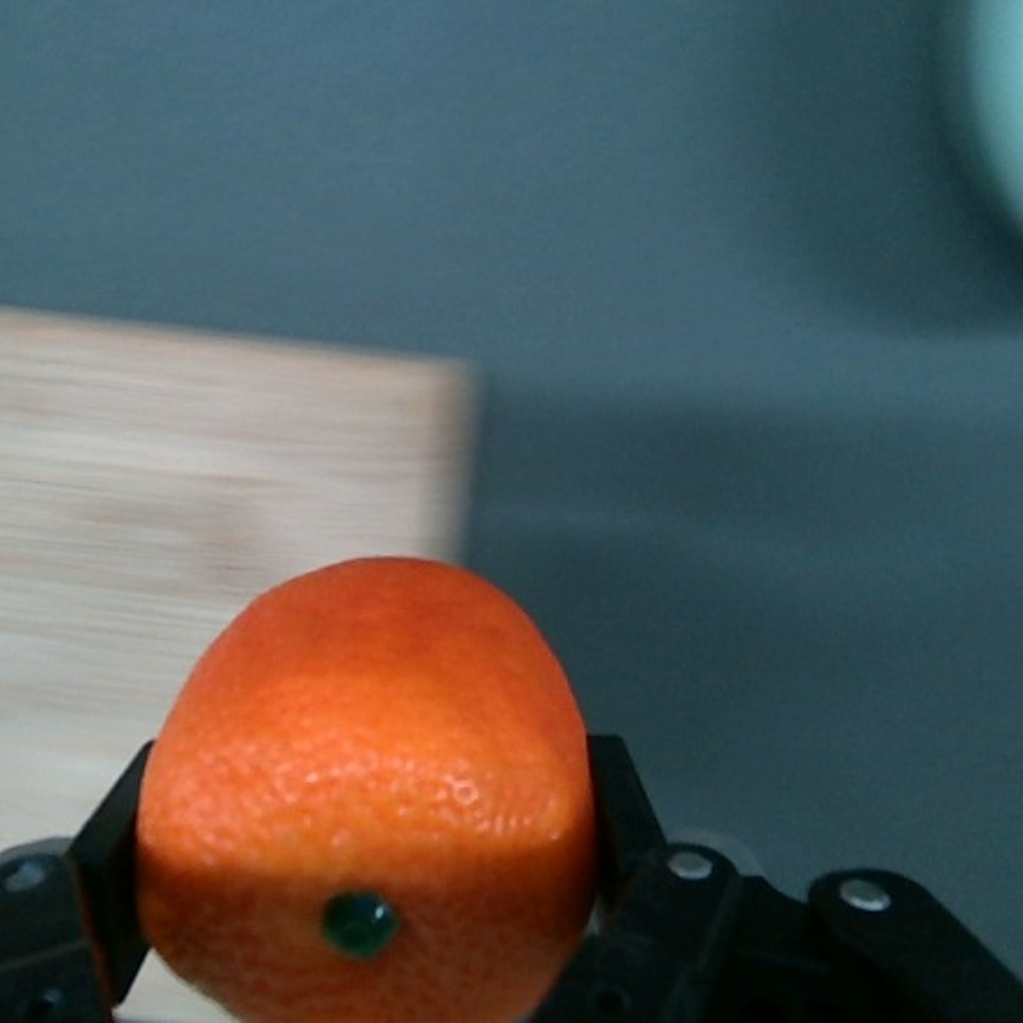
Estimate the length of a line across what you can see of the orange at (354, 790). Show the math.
Physical size ≈ 6.3 cm
Edges: (141, 790), (589, 790)
Size in pixels = 589 - 141 = 448 px
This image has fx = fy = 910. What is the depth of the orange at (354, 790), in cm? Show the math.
Depth = focal length * physical size / size in pixels = 910 * 6.3 / 448 = 12.8 cm
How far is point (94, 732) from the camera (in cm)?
26.6
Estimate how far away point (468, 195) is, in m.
0.23
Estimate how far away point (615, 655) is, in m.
0.27
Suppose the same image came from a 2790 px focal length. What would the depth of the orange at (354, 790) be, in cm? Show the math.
Depth = focal length * physical size / size in pixels = 2790 * 6.3 / 448 = 39.2 cm
